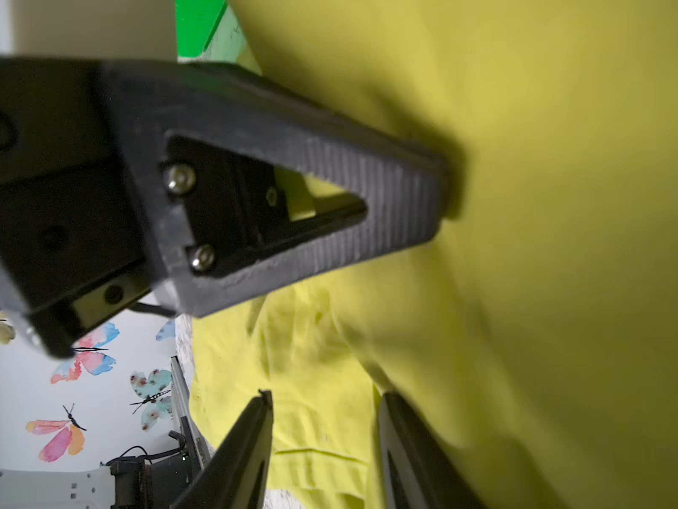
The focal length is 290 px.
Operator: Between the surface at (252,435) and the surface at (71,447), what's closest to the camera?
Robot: surface at (252,435)
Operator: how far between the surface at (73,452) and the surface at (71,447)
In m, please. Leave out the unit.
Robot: 0.012
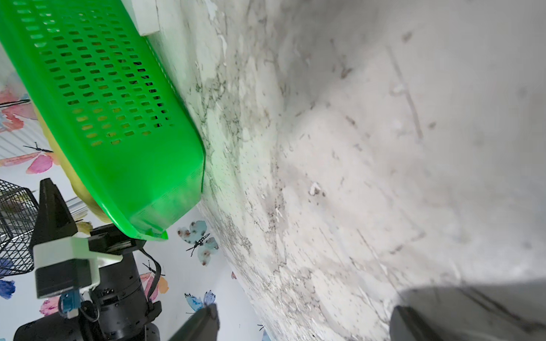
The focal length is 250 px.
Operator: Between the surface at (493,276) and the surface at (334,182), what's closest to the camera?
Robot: surface at (493,276)
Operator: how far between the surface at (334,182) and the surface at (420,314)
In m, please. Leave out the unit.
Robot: 0.055
